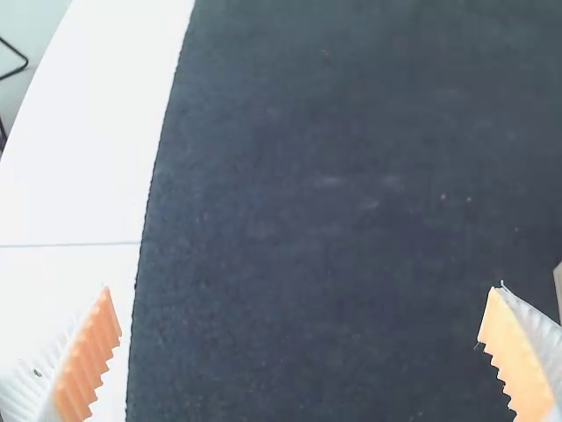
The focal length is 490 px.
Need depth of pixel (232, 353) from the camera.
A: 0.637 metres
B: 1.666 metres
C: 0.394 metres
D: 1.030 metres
C
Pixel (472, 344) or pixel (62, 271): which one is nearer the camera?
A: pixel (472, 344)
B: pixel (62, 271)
A
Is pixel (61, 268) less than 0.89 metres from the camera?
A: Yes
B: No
A
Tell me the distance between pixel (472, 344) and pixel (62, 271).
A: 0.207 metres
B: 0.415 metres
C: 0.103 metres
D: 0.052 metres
B
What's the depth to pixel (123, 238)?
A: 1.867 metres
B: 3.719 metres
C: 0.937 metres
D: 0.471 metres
D
